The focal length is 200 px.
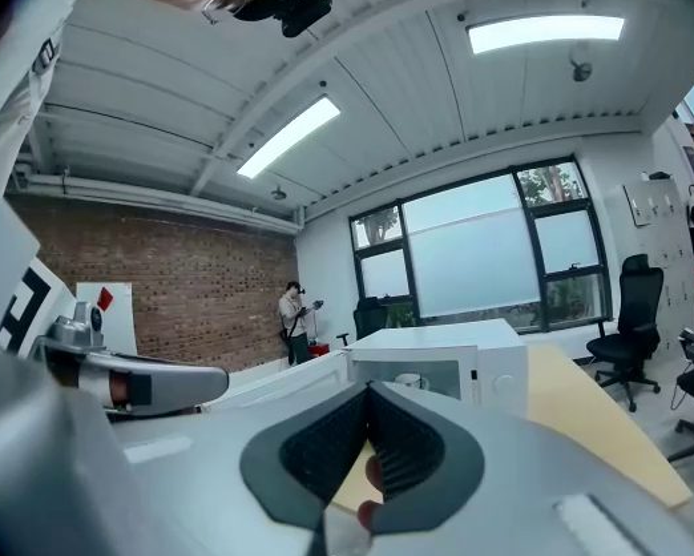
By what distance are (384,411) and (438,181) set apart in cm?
303.6

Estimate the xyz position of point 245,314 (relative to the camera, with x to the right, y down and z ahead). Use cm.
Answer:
(-153.0, 53.1, 285.9)

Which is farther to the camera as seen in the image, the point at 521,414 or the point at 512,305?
the point at 512,305

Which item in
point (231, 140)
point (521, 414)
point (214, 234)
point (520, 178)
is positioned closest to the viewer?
point (521, 414)

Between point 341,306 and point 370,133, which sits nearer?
point 370,133

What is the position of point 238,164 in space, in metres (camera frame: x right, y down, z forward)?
(-1.312, -1.351, 2.125)

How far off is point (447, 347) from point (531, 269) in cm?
248.5

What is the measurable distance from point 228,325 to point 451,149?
3.796 metres

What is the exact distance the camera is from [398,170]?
255.8 cm

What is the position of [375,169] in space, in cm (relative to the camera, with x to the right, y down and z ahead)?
(37.6, -154.0, 264.5)

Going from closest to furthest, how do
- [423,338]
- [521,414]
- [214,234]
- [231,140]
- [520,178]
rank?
[521,414]
[423,338]
[231,140]
[520,178]
[214,234]

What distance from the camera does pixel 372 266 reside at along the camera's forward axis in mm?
3207

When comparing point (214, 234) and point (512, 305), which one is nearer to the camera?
point (512, 305)

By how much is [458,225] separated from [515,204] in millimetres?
805

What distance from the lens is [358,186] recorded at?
294.3cm

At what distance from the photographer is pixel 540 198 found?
1.739m

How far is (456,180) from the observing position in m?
2.361

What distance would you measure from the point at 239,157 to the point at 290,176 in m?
0.713

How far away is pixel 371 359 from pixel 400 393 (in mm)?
421

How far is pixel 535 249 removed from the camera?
180.1 cm

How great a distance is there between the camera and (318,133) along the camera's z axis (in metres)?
1.891

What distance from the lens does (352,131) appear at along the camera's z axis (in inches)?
74.71

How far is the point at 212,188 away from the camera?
2427mm
